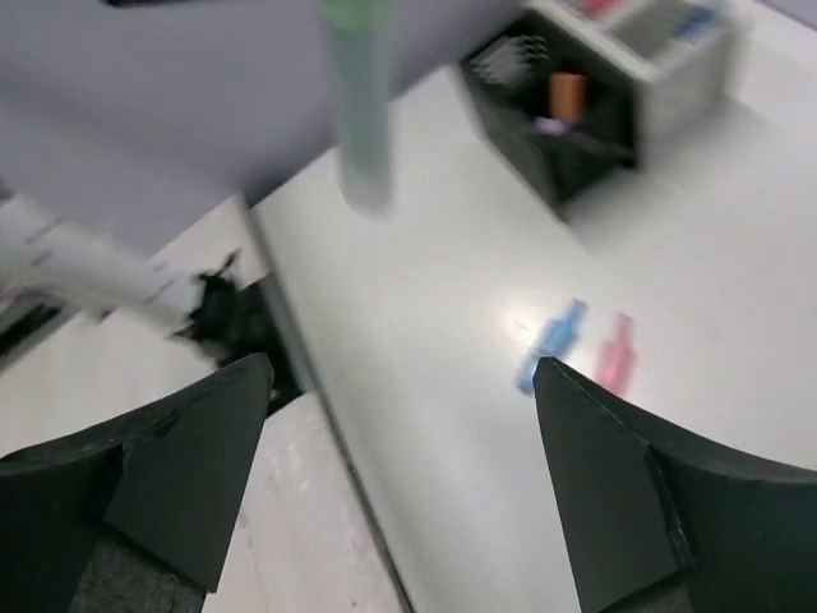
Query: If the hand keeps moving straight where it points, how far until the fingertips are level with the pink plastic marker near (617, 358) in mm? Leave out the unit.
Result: 196
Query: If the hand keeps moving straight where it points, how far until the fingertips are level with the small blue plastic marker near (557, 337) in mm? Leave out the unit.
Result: 226
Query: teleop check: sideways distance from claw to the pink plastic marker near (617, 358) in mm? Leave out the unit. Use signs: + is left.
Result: -199
